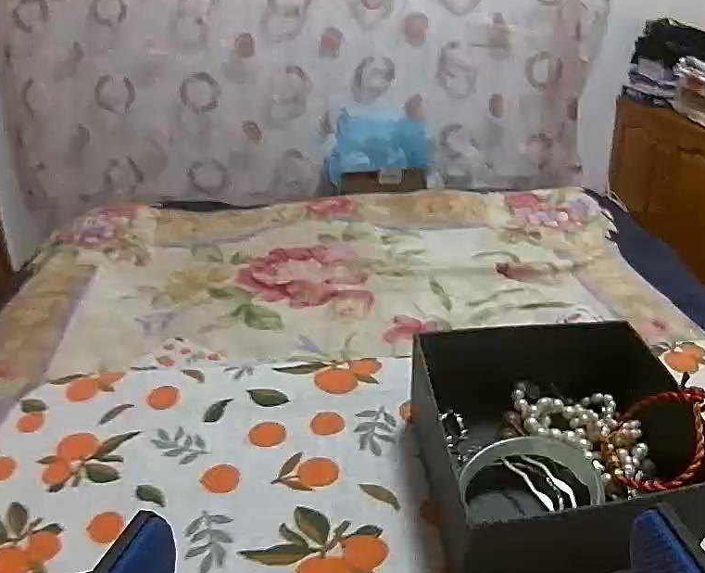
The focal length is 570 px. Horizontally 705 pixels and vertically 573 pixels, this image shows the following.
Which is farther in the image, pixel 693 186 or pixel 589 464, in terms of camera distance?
pixel 693 186

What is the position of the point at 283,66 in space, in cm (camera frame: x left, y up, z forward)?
(25.6, 79.7, 194.7)

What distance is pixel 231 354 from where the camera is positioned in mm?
880

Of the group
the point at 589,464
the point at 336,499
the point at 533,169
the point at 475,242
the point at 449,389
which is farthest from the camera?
the point at 533,169

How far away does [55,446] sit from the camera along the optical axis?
305mm

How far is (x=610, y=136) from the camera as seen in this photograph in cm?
215.6

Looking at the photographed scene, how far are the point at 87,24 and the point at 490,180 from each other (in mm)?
1643

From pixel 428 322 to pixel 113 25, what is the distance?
1643mm

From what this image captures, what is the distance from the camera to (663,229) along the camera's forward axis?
1875 millimetres

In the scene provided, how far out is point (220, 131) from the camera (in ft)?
6.609

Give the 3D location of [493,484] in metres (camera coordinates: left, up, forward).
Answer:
(-0.071, -0.099, 0.269)

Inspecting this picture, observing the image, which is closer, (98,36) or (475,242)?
(475,242)

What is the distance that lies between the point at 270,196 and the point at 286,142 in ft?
0.713

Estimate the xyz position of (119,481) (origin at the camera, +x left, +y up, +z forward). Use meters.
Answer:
(0.129, -0.103, 0.281)

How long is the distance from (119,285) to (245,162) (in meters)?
1.098

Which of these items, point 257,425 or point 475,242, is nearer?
point 257,425

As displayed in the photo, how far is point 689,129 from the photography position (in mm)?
1665

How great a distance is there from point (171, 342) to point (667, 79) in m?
1.926

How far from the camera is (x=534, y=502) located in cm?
26.0

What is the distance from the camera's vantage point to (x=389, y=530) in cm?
25.1

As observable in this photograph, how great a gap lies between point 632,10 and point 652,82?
1.070 feet

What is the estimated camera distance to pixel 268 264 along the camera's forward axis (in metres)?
1.189

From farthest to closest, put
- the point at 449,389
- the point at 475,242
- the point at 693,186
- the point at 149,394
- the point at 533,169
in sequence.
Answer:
the point at 533,169
the point at 693,186
the point at 475,242
the point at 149,394
the point at 449,389
